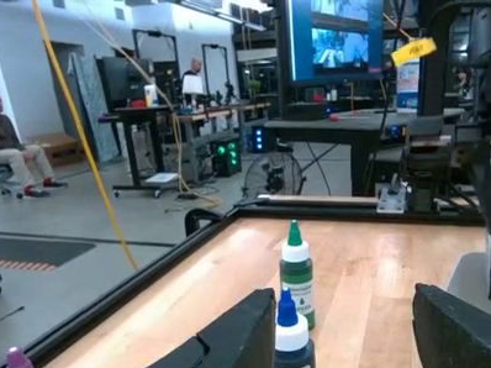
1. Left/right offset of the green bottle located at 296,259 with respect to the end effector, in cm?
left: 1.9 centimeters
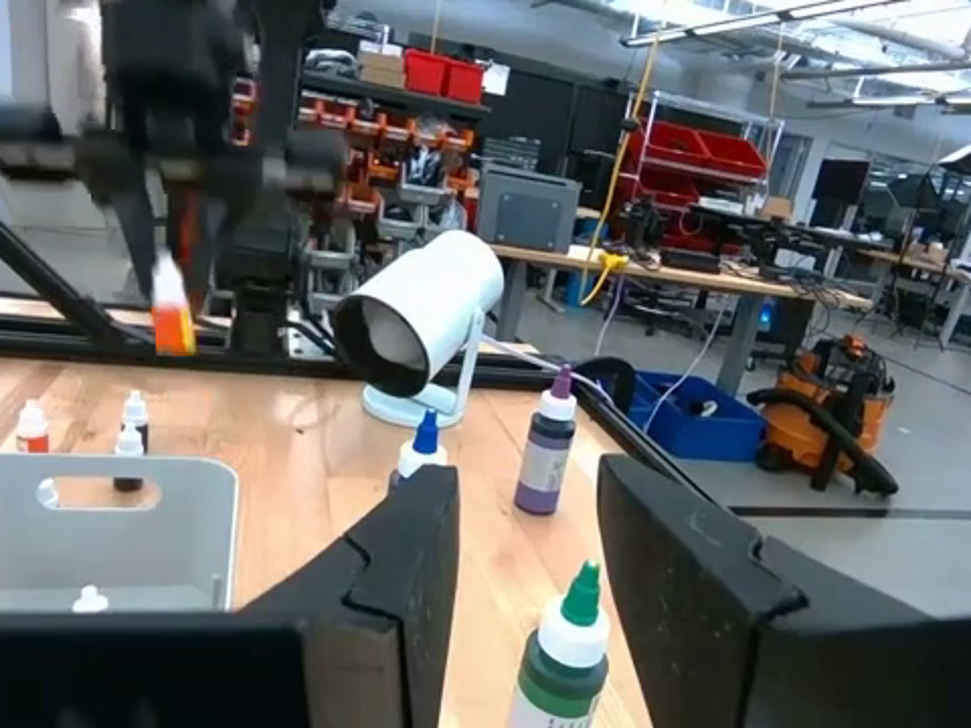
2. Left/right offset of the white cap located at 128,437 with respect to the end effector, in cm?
left: 24.1 centimeters
